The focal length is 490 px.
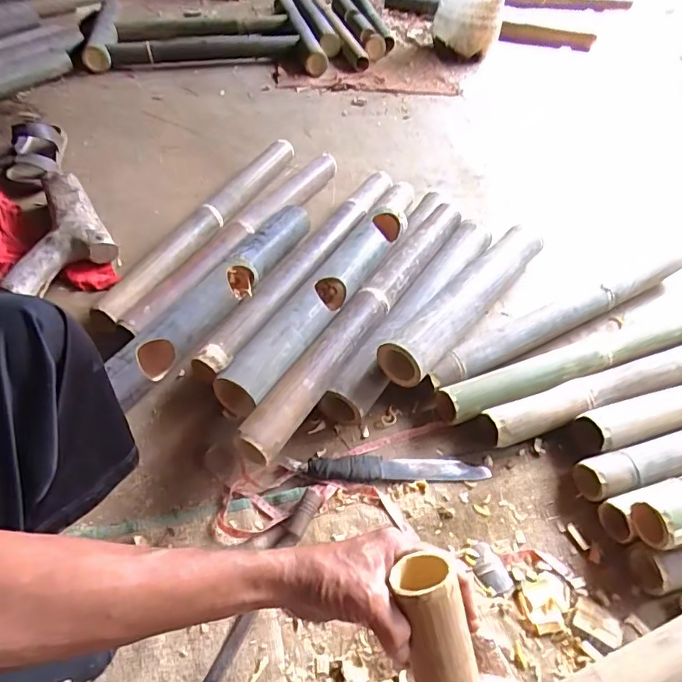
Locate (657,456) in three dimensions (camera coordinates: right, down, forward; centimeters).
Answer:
(42.9, 15.7, 66.9)

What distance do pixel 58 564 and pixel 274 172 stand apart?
35.80 inches

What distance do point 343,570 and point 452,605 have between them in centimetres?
8.6

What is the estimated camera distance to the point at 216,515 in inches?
25.25

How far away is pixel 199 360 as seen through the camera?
741 mm

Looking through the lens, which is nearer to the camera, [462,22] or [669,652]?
[669,652]

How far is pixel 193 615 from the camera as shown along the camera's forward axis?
36.2 centimetres

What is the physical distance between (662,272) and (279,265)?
27.79 inches

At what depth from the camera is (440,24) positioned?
1.294m

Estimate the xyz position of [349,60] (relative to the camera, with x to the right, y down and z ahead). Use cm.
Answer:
(2.0, -70.1, 123.2)

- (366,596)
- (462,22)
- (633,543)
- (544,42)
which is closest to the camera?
(366,596)

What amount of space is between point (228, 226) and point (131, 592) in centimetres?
74.1

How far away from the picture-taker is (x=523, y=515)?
657mm

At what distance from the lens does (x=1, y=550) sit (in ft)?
1.039

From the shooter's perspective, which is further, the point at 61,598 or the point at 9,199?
the point at 9,199

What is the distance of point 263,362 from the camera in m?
0.665

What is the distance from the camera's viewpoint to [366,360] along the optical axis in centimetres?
74.8

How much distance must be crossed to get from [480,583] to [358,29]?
121.7 cm

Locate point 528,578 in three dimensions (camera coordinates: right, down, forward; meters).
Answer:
(0.228, 0.290, 0.601)

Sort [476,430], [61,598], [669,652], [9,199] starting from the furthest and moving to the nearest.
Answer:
1. [9,199]
2. [476,430]
3. [669,652]
4. [61,598]

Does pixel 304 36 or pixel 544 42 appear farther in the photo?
pixel 544 42

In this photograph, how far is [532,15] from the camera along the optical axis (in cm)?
137.1

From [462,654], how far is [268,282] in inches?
25.63
